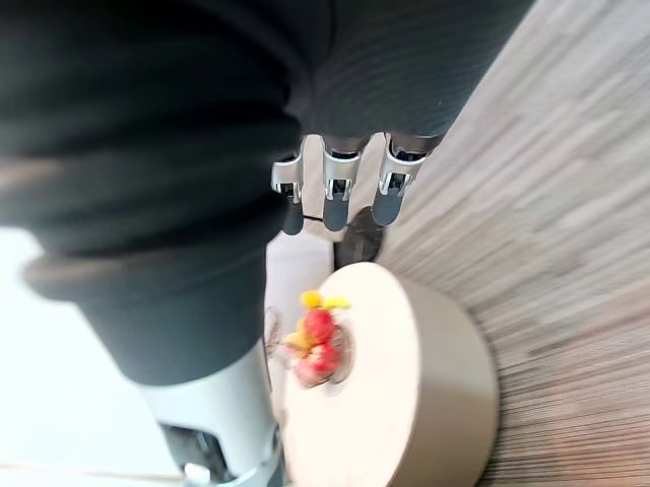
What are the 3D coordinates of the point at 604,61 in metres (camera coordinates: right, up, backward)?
(0.617, 0.417, -0.643)

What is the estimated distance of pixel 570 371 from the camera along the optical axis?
55.0 cm

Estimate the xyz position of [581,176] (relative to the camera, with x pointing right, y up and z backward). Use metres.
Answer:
(0.543, 0.164, -0.630)

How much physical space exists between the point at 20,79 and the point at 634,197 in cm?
78.0

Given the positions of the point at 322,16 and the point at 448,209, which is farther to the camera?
the point at 448,209

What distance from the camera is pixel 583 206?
0.609m

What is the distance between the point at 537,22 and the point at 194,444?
1228 mm

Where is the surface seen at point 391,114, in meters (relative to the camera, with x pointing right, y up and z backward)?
(0.017, 0.032, -0.069)

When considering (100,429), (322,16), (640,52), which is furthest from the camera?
(100,429)

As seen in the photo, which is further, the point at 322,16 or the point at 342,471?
the point at 342,471

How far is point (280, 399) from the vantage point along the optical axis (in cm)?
104.6

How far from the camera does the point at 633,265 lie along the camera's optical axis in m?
0.510

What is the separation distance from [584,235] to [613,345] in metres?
0.209

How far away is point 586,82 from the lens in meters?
0.671

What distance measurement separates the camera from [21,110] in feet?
0.119

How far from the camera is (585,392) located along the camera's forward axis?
52.0 cm

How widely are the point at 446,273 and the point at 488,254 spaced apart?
13.4 centimetres

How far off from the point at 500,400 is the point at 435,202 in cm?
61.7

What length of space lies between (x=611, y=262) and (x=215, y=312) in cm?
72.3

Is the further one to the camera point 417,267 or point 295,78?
point 417,267

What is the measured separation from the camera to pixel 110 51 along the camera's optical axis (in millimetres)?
38

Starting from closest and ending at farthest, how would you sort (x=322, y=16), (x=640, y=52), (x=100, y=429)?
(x=322, y=16) → (x=640, y=52) → (x=100, y=429)

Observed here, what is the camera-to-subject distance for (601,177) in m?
0.593
